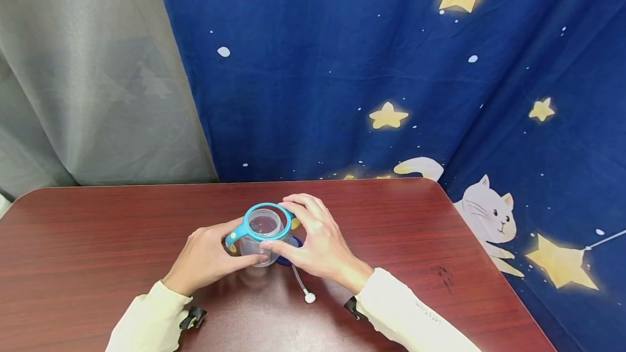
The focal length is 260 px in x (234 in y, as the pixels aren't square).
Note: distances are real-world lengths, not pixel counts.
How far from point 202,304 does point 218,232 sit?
178mm

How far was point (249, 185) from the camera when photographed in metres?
0.65

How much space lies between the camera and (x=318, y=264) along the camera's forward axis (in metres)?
0.34

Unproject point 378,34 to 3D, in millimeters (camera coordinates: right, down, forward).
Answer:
(107, -255, 427)

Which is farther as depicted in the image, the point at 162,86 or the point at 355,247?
the point at 355,247

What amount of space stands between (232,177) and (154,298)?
343 millimetres

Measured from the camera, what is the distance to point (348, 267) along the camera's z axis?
34.3 centimetres

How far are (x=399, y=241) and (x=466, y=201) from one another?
21.6 cm

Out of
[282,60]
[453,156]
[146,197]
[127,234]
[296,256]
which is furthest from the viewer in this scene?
[453,156]

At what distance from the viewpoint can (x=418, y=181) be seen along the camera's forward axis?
72.9 centimetres

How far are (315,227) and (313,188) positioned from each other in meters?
0.32

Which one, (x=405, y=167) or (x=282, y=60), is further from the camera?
(x=405, y=167)

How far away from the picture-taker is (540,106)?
0.45 meters

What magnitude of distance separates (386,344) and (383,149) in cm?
43.9

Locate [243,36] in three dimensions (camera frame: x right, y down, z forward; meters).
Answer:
(-0.103, -0.232, 0.397)

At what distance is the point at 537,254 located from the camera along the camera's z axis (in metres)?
0.46

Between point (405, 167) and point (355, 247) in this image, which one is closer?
point (355, 247)

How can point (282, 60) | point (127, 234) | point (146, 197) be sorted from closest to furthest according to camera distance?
point (282, 60) → point (127, 234) → point (146, 197)

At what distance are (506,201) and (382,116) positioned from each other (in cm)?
31.4

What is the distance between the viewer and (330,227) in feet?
1.17

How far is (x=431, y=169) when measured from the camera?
0.70m

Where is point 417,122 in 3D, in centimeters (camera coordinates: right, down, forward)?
(23.2, -13.3, 57.8)

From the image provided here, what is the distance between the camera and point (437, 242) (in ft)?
1.90
